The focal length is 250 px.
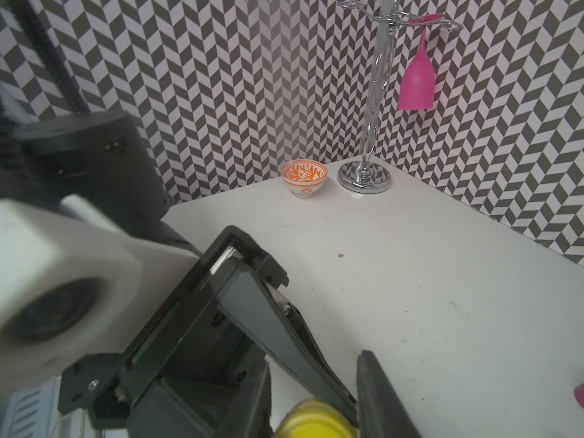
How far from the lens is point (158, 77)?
49.7 centimetres

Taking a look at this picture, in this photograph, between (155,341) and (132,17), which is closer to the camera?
(155,341)

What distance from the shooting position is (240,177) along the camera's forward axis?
0.68 metres

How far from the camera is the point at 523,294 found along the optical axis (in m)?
0.41

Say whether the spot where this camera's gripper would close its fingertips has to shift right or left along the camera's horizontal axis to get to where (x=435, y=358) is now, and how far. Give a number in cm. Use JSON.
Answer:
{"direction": "right", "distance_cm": 18.9}

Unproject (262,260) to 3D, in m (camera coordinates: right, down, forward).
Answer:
(-0.017, 0.023, 0.142)

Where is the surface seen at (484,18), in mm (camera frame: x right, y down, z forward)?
(379, -369, 481)

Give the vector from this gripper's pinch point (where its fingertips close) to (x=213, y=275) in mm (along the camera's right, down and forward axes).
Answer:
(-43, -28, 30)

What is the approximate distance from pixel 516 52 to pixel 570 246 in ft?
1.17

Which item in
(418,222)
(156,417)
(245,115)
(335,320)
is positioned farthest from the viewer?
(245,115)

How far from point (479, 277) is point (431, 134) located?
0.37m

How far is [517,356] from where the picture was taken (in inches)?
12.62

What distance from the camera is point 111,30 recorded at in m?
0.44

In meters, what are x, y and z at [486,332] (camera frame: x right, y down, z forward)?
(0.291, 0.158, 0.348)

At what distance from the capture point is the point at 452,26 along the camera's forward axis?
52.7 cm

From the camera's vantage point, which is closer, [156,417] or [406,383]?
[156,417]

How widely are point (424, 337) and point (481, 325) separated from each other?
0.10 metres

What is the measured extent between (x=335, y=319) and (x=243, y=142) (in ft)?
1.53

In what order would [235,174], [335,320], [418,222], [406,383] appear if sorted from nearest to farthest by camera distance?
[406,383] → [335,320] → [418,222] → [235,174]

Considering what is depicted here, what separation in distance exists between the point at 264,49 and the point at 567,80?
56.5 cm

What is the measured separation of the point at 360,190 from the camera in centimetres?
64.4

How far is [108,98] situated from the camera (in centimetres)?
47.6

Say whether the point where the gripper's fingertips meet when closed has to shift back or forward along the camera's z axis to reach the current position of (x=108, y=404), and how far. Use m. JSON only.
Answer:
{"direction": "forward", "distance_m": 0.018}

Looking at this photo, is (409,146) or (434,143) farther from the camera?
(409,146)

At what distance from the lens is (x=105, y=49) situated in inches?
17.53

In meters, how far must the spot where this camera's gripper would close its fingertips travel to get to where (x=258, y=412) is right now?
0.03

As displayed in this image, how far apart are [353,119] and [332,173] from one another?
0.19m
